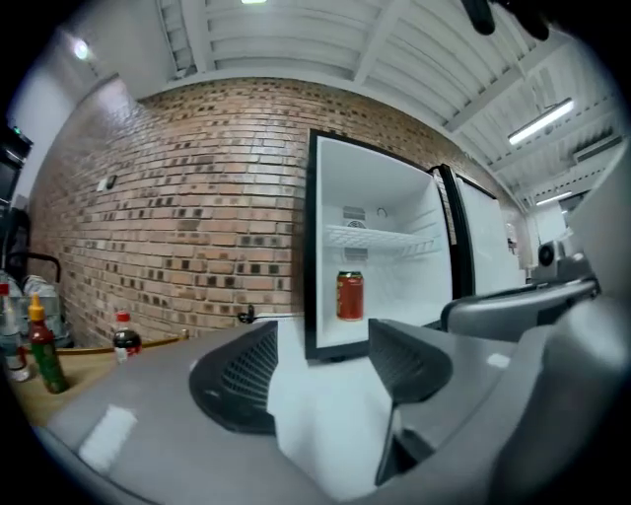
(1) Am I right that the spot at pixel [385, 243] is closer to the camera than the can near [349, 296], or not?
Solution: no
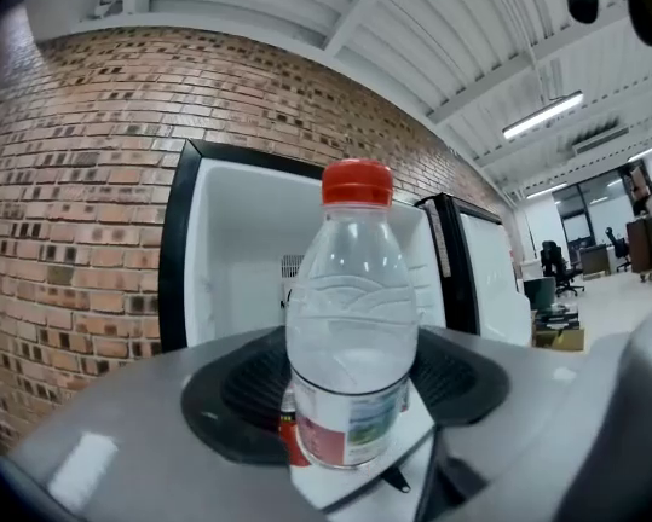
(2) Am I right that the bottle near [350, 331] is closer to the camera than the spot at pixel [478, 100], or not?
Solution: yes
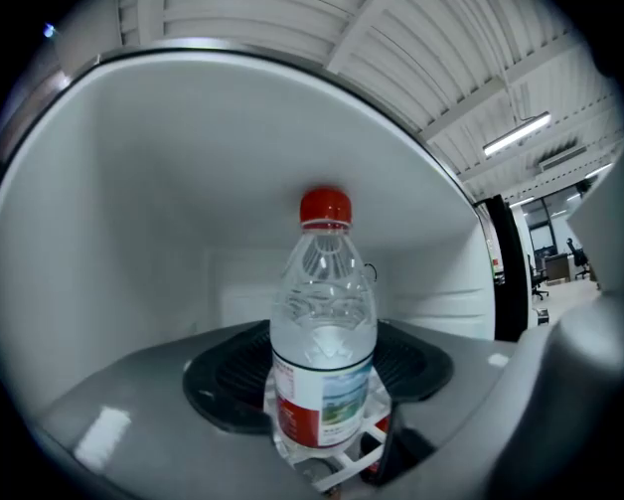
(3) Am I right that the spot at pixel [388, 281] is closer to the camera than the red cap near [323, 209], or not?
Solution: no
